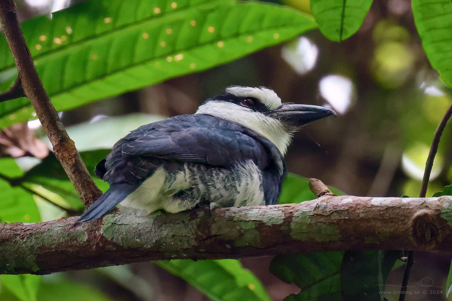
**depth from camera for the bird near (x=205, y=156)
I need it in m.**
0.421

